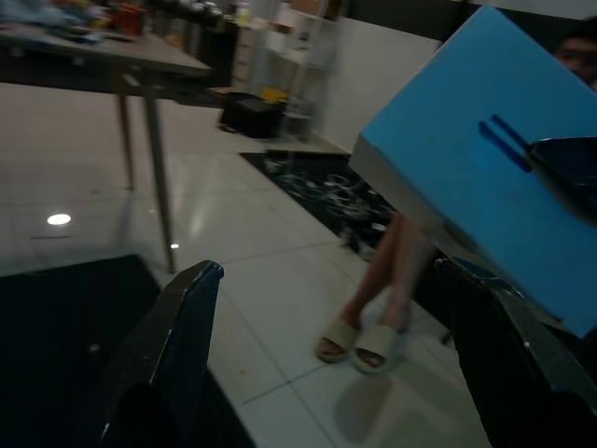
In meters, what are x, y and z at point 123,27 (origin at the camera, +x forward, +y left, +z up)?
(1.124, 0.526, 0.571)

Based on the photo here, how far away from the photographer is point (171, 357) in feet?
0.230

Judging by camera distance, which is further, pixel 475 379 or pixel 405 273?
pixel 405 273

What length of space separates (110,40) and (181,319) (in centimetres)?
116.5

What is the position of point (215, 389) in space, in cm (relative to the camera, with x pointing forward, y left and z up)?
(92.4, 20.9, -40.7)

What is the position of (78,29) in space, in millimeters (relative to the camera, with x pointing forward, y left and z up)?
(968, 566, 487)

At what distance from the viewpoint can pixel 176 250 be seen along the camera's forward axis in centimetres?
136.0

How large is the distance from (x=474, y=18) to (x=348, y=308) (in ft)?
3.570

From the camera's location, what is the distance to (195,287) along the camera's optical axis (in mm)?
89

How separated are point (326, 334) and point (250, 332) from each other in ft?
0.754

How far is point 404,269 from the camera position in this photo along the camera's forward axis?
106.7 cm

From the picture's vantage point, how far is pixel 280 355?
106.4 centimetres

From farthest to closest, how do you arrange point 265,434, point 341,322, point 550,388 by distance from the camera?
point 341,322
point 265,434
point 550,388

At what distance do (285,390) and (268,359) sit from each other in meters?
0.099

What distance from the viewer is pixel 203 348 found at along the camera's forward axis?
0.299 ft

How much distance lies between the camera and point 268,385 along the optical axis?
97.1 centimetres

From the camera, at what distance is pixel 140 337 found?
0.073 meters

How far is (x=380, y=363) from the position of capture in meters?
0.962

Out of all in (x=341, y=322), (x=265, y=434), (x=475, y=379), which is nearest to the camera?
(x=475, y=379)

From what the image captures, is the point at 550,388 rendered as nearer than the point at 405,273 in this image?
Yes

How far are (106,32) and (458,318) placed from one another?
1268mm

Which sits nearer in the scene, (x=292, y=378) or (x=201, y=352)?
(x=201, y=352)

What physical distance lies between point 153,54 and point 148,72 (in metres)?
0.051
